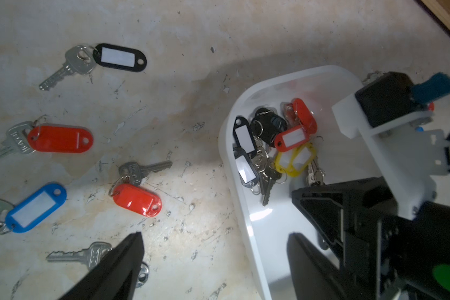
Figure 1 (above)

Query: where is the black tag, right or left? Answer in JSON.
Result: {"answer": "left"}
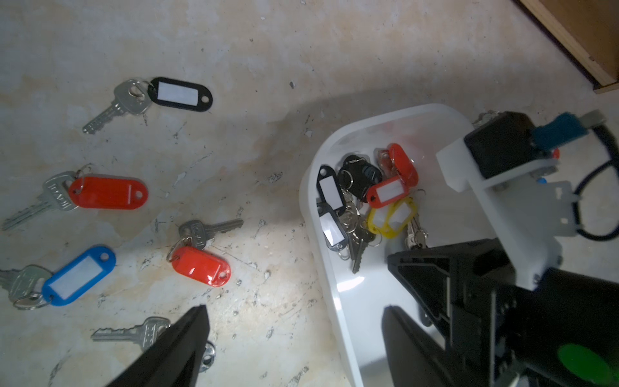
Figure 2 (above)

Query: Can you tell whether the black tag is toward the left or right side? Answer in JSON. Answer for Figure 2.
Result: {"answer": "left"}
